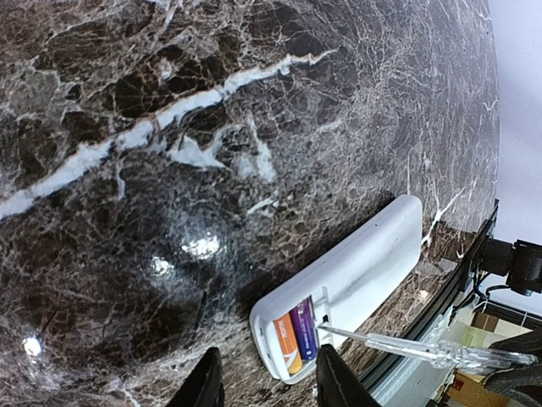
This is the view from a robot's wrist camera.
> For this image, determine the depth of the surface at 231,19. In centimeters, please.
9.0 cm or so.
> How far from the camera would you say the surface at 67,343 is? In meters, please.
Its depth is about 0.075 m.
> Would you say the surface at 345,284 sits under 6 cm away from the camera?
nope
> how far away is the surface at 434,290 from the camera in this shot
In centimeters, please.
It's roughly 29.1 cm from the lens.
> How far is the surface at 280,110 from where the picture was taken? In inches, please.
The camera is 4.4 in from the surface at 280,110.
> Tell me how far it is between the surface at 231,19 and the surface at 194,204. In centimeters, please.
Just about 6.8 cm.
